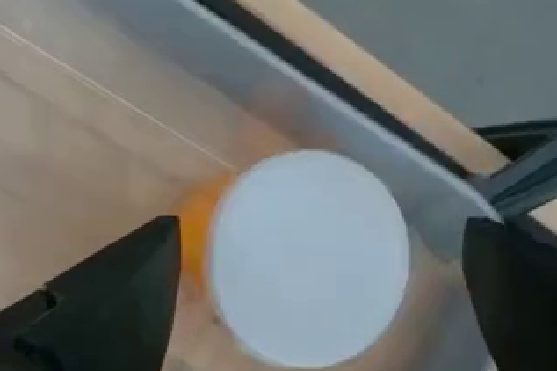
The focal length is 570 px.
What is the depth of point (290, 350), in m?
0.115
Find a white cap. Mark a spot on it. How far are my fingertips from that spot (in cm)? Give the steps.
Where the fingertips would meet: at (331, 237), depth ≈ 10.9 cm
White cap: at (308, 232), depth ≈ 11.8 cm
Ahead = object depth - fingertip depth = 11.8 - 10.9 = 0.9 cm
Right of the fingertips ≈ -0.4 cm
Down from the fingertips ≈ 0.1 cm
Distance = sqrt(ahead^2 + right^2 + down^2) = sqrt(0.9^2 + (-0.4)^2 + 0.1^2) = 1.0 cm
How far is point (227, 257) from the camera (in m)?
0.112
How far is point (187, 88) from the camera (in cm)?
18.3
